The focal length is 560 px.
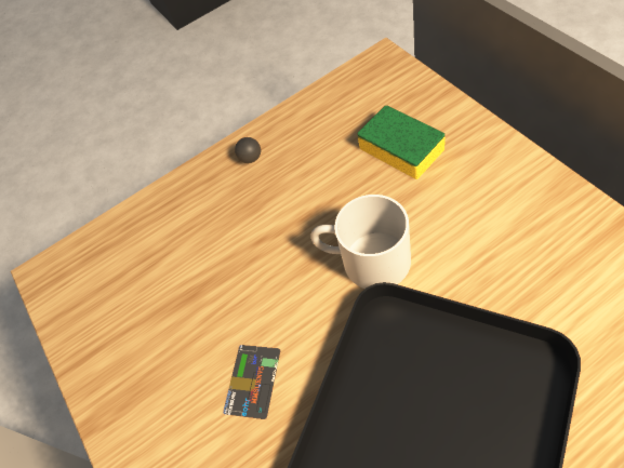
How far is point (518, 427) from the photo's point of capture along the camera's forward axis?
1.948ft

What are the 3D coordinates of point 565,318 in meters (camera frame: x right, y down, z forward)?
(0.294, 0.098, 0.650)

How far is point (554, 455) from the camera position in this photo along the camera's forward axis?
573mm

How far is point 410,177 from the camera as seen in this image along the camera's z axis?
79.8 cm

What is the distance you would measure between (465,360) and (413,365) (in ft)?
0.19

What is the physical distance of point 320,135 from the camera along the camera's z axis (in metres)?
0.87

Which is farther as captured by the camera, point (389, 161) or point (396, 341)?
point (389, 161)

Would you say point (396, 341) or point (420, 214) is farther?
point (420, 214)

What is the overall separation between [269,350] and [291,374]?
1.64 inches

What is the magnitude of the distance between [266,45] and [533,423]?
1.78 m

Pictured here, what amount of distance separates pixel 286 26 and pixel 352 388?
176.4 centimetres

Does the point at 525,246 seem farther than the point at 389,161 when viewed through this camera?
No

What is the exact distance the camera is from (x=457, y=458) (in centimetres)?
58.8

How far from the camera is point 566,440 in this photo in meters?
0.55

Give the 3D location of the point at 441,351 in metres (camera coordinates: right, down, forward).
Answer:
(0.151, 0.137, 0.652)

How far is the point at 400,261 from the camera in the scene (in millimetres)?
673

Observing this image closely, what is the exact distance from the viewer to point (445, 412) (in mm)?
615
